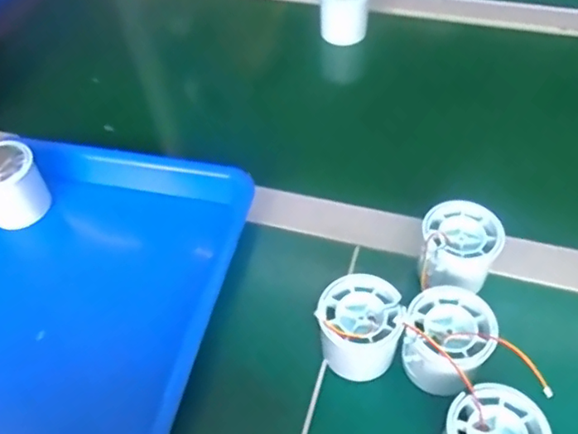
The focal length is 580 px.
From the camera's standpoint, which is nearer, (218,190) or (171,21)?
(218,190)

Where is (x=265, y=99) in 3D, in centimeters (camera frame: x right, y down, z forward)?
(-4.6, -22.9, 113.1)

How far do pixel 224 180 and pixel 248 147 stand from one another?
0.708 metres

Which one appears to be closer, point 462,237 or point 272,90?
point 462,237

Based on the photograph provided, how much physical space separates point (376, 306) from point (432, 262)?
2.22 inches

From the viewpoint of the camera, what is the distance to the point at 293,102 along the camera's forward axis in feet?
3.796

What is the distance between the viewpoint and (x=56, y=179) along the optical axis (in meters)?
0.500

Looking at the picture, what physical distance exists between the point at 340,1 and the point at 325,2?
0.017 metres

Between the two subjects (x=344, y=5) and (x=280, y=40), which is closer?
(x=344, y=5)

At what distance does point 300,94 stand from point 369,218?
0.715 metres

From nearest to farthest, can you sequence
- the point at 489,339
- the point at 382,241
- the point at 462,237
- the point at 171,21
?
the point at 489,339
the point at 462,237
the point at 382,241
the point at 171,21

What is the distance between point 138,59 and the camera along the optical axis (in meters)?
0.905

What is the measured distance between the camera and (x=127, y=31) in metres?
0.843

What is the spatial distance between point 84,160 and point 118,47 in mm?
411

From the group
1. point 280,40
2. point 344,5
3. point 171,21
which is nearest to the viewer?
point 344,5

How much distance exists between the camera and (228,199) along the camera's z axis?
1.645 ft

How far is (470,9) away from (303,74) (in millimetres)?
504

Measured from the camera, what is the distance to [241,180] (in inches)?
19.27

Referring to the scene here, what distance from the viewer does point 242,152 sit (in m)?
1.189

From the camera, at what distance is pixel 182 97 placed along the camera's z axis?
1.030 metres

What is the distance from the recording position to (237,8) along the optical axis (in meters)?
0.946

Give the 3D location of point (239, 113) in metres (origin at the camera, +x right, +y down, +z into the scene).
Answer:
(-0.096, -0.202, 1.121)

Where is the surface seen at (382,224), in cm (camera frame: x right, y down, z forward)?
(7.7, 0.6, 47.7)
